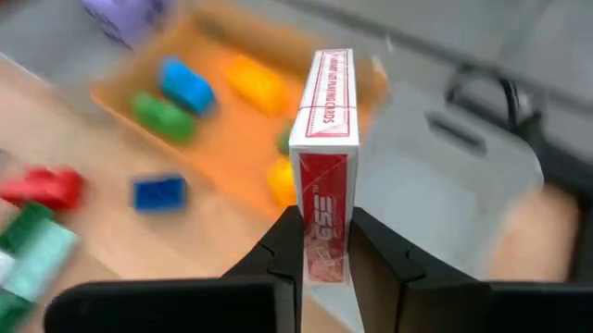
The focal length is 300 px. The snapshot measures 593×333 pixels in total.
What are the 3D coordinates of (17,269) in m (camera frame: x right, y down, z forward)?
(-0.260, 0.094, 0.274)

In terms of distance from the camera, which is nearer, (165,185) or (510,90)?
(165,185)

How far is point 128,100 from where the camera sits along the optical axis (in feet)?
1.106

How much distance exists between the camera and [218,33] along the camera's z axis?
0.395 m

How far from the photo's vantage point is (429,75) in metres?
0.387

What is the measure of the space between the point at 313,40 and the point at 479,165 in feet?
0.704

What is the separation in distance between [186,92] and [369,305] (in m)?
0.314

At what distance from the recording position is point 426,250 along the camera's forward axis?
286 mm

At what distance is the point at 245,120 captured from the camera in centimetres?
35.8

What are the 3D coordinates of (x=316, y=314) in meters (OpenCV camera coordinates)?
(0.017, 0.131, 0.264)

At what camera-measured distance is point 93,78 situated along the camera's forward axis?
30.5cm

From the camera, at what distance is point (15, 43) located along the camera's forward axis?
34.5cm

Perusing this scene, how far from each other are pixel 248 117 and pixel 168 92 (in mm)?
94

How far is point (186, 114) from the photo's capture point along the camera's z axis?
0.365 m

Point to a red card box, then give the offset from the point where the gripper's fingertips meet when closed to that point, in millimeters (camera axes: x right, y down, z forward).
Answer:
(326, 120), offset (-2, -33, -20)

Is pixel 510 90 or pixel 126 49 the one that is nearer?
pixel 510 90

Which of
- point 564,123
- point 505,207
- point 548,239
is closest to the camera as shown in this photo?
point 505,207

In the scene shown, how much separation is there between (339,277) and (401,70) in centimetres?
35.3
